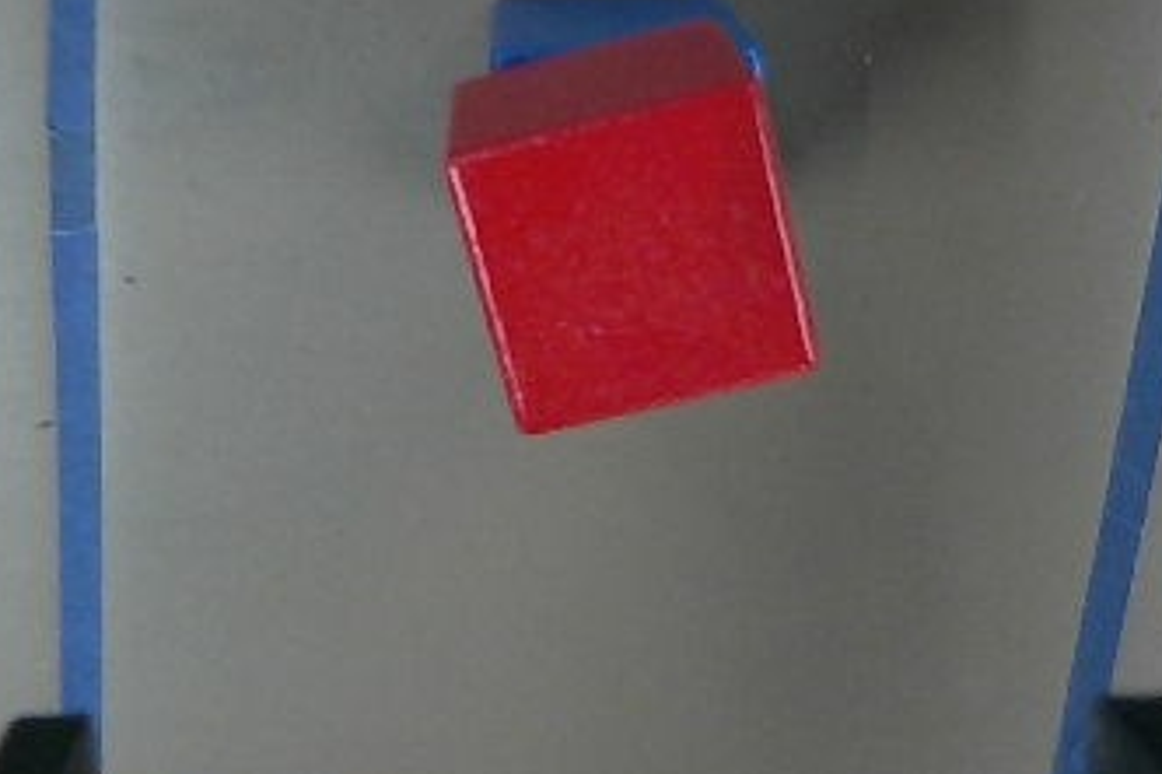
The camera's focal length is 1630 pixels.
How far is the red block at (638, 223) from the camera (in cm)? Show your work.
Actual size ~ 4.9 cm
Edge pixels: (475, 261), (782, 191)
Apparent size = sqrt((782 - 475)**2 + (261 - 191)**2) = 315 px
Depth = focal length * actual size / apparent size = 1630 * 4.9 / 315 = 25.4 cm
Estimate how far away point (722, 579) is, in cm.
37.4
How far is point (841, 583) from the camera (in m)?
0.374
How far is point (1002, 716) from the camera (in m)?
0.384
